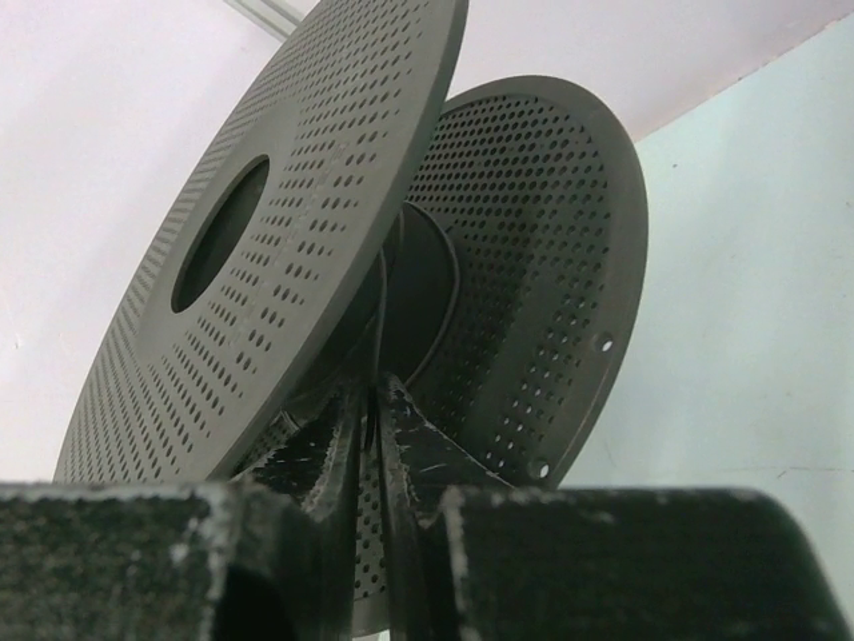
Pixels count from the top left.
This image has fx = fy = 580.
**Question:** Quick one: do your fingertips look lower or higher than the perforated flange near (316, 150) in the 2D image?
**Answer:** In the 2D image, the fingertips appear lower than the perforated flange near (316, 150).

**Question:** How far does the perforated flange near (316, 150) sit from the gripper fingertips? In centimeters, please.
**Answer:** My estimate: 6.2 cm.

